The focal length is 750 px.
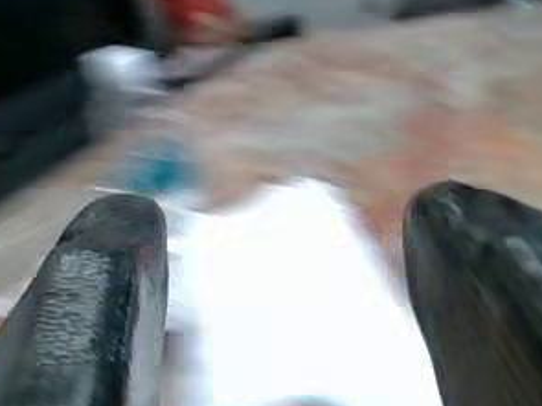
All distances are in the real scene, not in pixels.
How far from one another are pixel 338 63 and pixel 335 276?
1.835 ft

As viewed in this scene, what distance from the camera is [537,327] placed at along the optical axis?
0.07 metres

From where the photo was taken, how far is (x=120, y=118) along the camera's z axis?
0.51 metres

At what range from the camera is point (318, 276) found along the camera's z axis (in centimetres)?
38.7

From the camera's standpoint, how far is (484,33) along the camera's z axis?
0.91 meters

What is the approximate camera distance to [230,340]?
32.7cm

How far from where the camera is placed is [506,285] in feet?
0.23

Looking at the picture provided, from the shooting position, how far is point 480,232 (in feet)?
0.26

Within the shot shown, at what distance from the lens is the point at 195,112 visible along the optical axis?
0.85 metres

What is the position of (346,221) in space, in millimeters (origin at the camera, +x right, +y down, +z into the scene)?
(45, 12, 457)

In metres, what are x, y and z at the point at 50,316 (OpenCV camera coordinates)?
(-0.019, 0.010, 0.062)

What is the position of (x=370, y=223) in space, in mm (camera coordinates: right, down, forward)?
(60, 13, 465)

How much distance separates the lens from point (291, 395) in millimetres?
282
